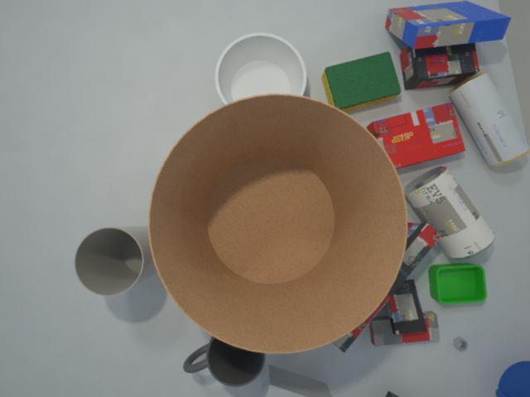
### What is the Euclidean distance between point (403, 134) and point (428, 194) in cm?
9.7 centimetres

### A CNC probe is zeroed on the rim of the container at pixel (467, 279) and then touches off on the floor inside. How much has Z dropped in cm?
1.9 centimetres

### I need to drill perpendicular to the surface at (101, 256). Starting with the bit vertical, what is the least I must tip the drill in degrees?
90°

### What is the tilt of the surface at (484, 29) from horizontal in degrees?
46°

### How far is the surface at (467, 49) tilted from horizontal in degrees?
0°

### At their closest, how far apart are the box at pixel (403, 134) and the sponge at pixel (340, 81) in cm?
3.0 centimetres

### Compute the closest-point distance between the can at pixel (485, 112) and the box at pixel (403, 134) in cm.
1.1 centimetres

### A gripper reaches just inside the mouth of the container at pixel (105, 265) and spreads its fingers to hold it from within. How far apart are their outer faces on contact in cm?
7.5 centimetres

